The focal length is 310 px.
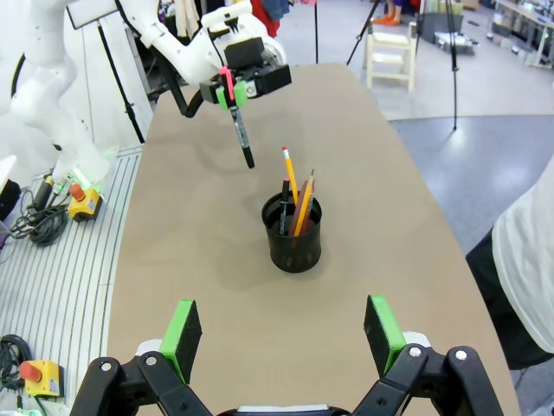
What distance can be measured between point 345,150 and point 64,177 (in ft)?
2.66

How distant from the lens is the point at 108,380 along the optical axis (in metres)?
0.08

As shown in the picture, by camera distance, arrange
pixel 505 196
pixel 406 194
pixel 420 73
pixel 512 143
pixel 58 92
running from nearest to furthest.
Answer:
pixel 406 194, pixel 58 92, pixel 505 196, pixel 512 143, pixel 420 73

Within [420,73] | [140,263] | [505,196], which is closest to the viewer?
[140,263]

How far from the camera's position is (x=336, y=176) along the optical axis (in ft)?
1.98

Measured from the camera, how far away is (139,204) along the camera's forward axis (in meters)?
0.61

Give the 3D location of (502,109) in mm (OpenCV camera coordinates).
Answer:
(2121, -1004, 2310)

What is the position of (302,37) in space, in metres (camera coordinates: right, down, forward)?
(0.309, -2.186, 3.435)

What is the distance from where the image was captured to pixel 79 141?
76.9 cm

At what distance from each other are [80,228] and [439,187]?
6.158 ft

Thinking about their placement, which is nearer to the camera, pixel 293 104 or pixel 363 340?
pixel 363 340

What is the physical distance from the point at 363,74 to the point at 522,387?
2.77 meters

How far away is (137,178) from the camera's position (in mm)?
662

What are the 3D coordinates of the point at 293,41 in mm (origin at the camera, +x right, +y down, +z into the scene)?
(198, -2093, 3376)

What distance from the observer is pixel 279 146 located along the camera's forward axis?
0.68 meters

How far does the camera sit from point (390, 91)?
2511 millimetres

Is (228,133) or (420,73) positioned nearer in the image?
(228,133)

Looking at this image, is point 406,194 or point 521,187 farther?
point 521,187

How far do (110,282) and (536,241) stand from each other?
0.90 meters

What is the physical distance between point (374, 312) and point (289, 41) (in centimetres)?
390.6

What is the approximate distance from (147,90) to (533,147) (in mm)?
3655

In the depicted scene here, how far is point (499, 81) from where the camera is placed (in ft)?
8.77

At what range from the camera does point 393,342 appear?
9.9 centimetres
